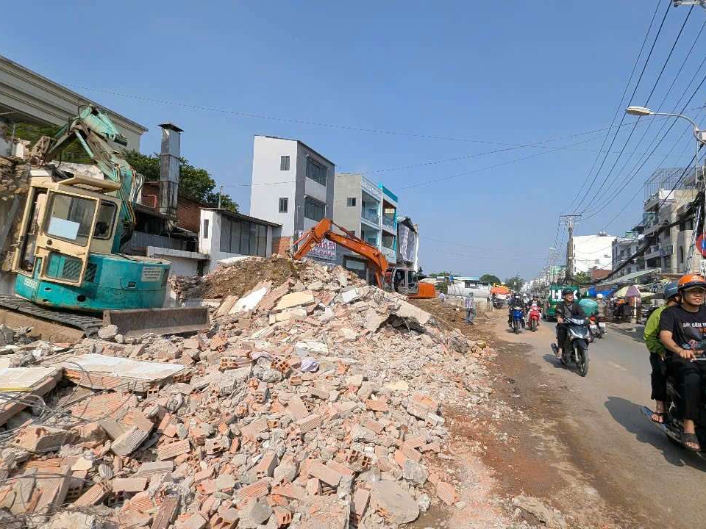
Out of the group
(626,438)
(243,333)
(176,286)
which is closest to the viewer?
(626,438)

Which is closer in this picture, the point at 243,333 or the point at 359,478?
the point at 359,478

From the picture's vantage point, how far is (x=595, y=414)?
18.6 feet

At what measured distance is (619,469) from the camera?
3906 mm

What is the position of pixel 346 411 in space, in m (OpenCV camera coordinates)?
(-0.06, 1.52, 4.46)

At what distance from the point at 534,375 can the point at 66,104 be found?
79.4ft

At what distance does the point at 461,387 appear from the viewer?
6.62m

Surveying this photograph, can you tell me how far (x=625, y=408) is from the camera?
5.83 metres

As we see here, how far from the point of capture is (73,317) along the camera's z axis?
7808 millimetres

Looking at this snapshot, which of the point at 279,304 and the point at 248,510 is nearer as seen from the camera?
the point at 248,510

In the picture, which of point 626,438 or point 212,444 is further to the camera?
point 626,438

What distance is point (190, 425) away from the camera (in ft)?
13.4

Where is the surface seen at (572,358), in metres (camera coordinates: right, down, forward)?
(4.58, 1.97, 8.60)

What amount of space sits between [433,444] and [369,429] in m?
0.68

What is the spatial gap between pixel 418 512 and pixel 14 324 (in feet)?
26.6

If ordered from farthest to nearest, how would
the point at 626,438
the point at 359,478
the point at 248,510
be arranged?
the point at 626,438 → the point at 359,478 → the point at 248,510

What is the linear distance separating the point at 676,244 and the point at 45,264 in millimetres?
46588

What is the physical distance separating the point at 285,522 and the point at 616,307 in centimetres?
2898

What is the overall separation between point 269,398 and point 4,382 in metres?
2.60

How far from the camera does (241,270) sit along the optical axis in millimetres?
15054

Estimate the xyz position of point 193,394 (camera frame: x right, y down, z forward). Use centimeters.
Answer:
(-167, 138, 469)

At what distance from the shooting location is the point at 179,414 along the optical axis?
14.1ft

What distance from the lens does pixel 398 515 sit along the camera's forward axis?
3065 mm
